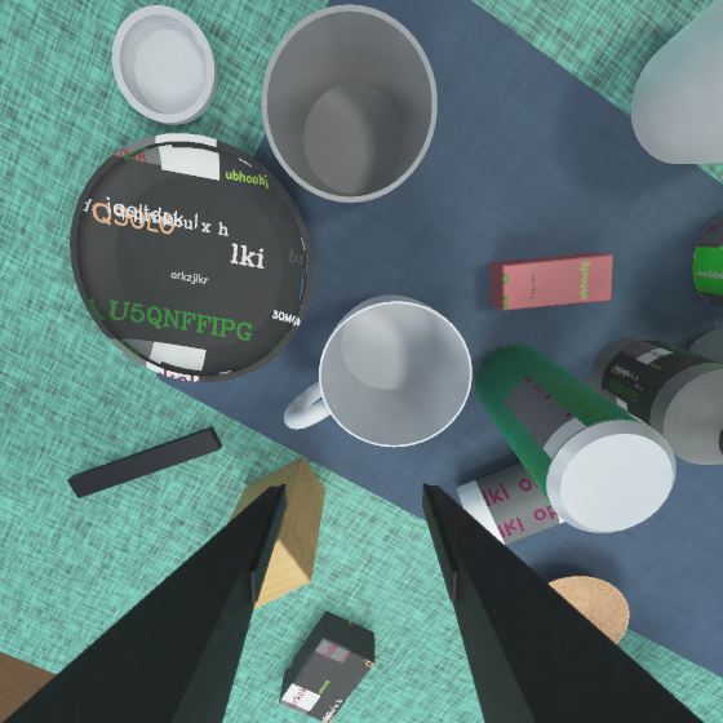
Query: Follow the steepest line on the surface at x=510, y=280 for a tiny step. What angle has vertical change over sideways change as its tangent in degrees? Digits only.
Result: 2
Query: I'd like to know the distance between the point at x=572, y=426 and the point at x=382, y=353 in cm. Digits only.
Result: 14.1
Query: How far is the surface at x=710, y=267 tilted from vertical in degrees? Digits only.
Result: 0
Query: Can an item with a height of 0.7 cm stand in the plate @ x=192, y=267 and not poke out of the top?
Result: yes
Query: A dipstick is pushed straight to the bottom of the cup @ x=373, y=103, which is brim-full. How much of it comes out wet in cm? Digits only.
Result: 6.8
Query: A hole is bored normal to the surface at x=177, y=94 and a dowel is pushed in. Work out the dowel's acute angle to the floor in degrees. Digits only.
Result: 90
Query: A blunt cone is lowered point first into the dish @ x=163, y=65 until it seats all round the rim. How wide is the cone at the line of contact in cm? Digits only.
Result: 4.8
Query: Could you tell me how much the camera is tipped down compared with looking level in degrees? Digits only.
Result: 74
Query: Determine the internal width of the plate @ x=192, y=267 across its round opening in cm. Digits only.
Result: 14.4
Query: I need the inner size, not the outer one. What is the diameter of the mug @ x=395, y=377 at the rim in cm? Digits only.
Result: 7.8
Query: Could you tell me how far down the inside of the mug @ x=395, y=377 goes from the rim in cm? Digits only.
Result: 7.2
